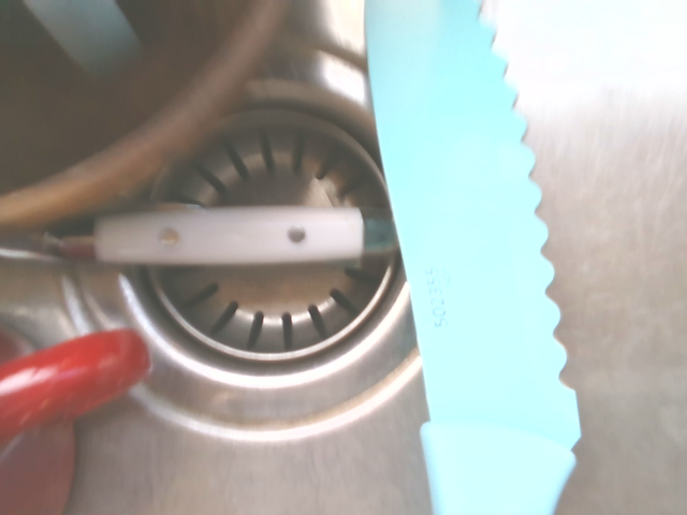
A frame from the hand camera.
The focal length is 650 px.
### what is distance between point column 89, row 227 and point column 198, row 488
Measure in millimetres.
62 millimeters

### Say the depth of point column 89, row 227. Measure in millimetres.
136 millimeters

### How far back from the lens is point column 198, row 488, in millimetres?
146 millimeters

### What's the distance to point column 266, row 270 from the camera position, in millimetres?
154 millimeters

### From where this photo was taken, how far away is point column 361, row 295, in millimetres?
153 millimeters

